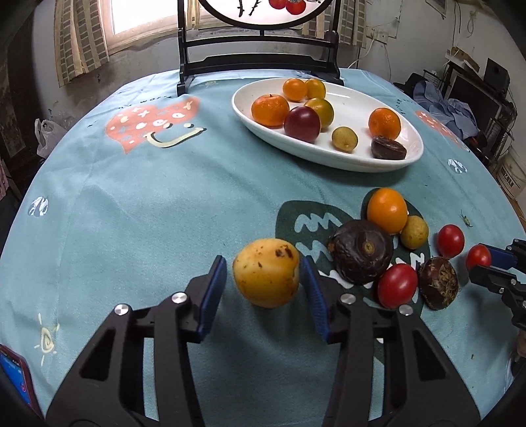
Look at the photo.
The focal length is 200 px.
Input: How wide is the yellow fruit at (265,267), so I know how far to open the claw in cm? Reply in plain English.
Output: About 3.4 cm, judging by the image.
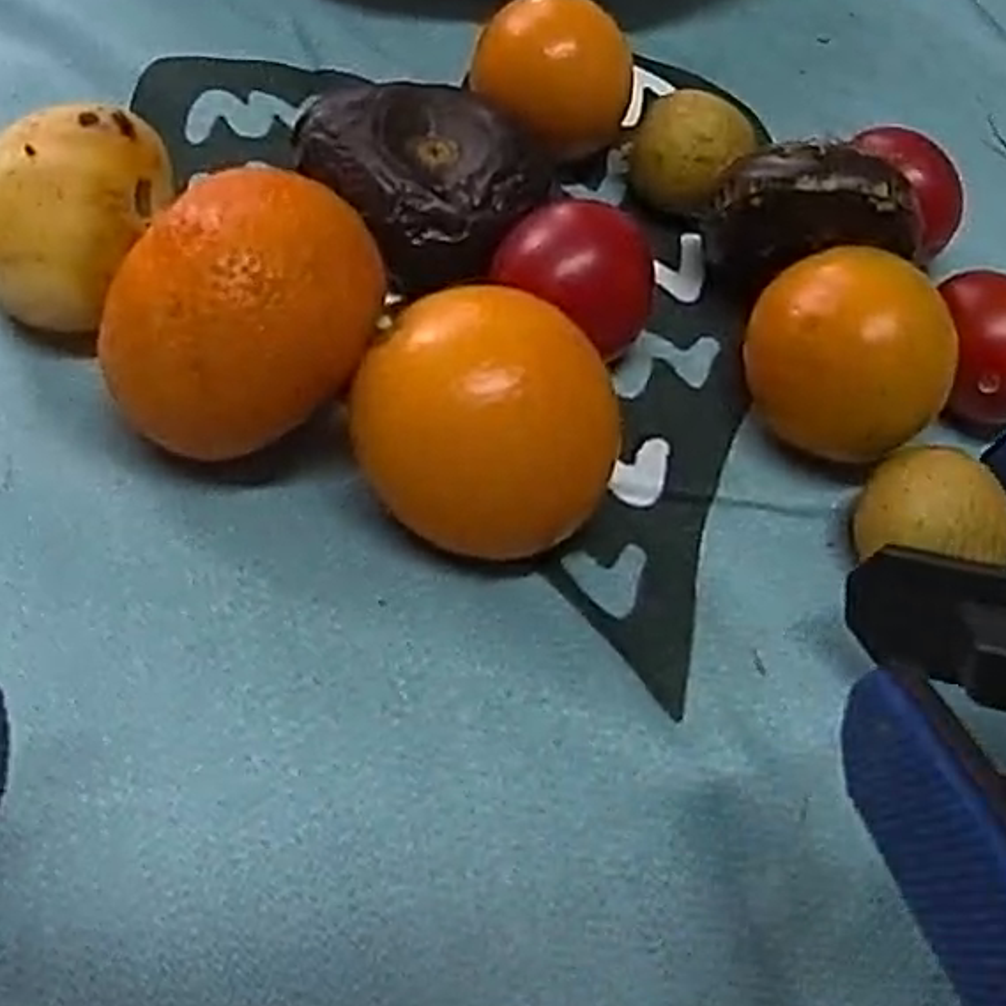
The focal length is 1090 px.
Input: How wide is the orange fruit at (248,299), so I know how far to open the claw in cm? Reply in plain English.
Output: About 4.4 cm, judging by the image.
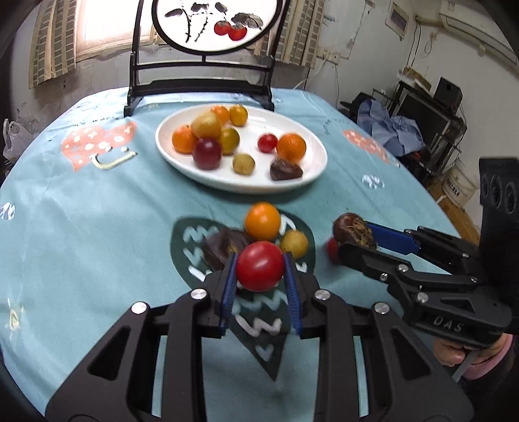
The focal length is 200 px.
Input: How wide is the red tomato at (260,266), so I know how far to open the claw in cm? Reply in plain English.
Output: About 2.7 cm, judging by the image.
